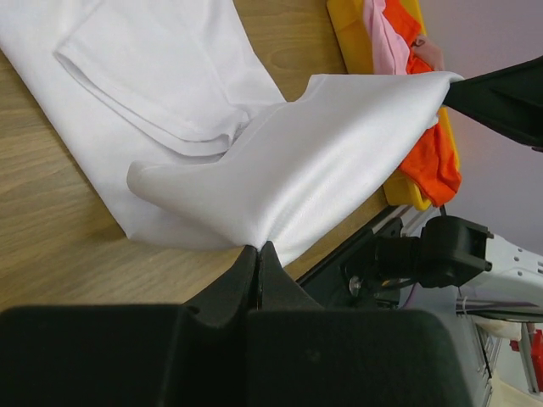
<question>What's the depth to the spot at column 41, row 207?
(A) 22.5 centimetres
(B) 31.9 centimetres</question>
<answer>A</answer>
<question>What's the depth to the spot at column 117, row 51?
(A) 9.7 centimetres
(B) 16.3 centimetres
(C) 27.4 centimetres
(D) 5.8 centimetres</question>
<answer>C</answer>
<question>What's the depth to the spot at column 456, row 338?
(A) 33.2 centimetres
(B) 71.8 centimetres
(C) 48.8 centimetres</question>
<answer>B</answer>
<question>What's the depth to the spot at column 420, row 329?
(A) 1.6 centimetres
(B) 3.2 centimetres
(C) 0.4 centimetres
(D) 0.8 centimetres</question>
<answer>B</answer>
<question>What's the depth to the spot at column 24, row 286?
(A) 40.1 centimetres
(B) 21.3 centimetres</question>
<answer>B</answer>
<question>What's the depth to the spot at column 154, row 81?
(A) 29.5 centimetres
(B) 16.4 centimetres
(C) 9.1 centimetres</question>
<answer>A</answer>
